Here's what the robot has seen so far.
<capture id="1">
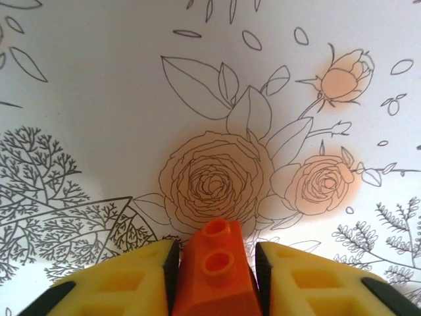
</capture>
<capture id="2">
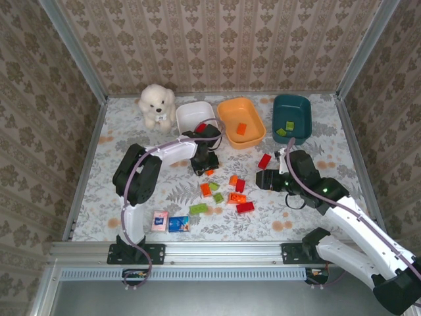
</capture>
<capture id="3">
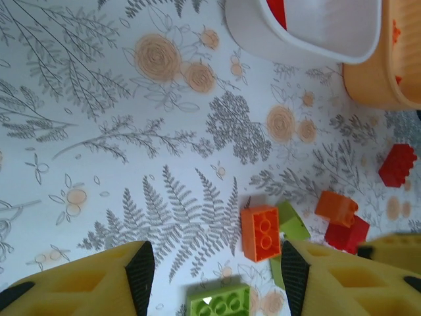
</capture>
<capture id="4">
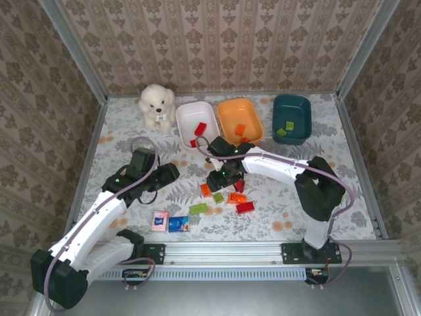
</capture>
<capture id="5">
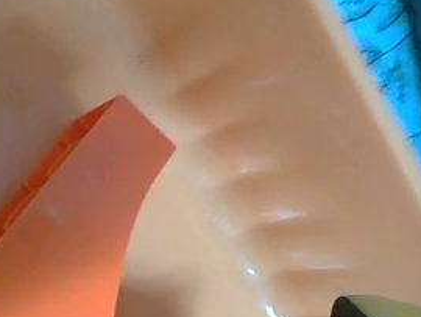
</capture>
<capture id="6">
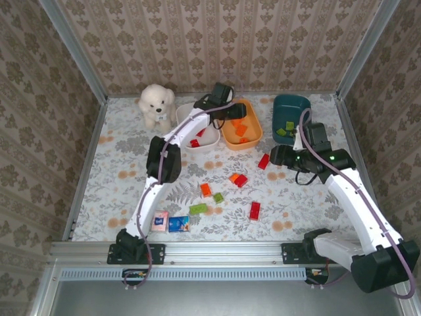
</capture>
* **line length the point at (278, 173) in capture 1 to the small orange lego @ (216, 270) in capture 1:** 1.6 inches
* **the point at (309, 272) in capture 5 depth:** 7.1 inches
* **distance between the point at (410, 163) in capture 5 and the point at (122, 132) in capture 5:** 2.5 inches
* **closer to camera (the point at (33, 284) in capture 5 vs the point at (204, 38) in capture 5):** the point at (33, 284) in capture 5
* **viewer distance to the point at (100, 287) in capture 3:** 2.4 inches
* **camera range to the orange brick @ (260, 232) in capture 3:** 9.7 inches
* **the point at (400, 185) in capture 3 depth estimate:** 14.6 inches
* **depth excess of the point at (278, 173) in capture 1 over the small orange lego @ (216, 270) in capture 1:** 0.8 inches
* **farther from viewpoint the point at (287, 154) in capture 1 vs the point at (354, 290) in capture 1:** the point at (287, 154) in capture 1
